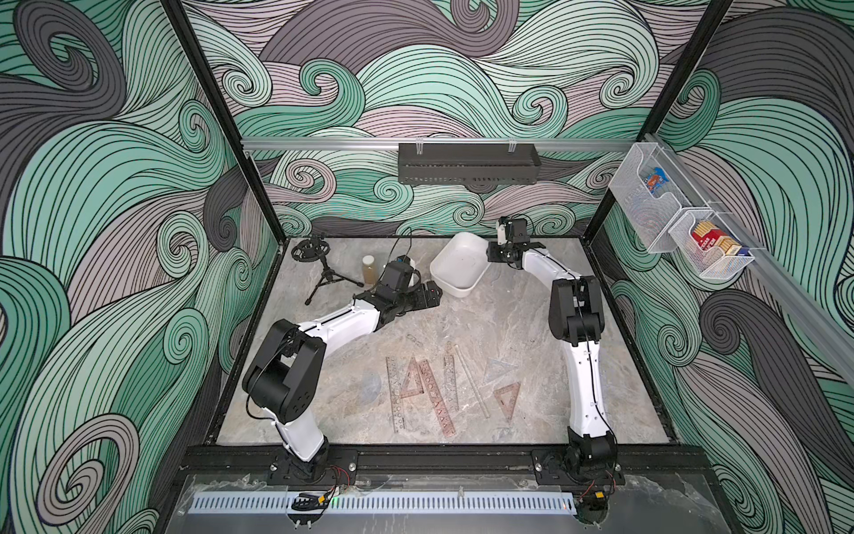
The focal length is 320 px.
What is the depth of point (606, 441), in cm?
66.3
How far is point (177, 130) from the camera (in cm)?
75.0
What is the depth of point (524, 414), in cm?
83.0
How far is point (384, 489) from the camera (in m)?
0.721
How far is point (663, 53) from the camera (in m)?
0.805
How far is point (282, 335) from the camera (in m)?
0.489
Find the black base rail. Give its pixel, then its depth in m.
(198, 459), 0.763 m
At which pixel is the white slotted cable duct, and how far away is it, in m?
(546, 502), 0.712 m
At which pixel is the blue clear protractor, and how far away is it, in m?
(371, 383), 0.883 m
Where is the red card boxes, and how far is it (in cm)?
(707, 234), 67.5 cm
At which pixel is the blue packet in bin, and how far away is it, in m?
(658, 176), 0.850 m
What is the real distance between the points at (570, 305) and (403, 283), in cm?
35.6
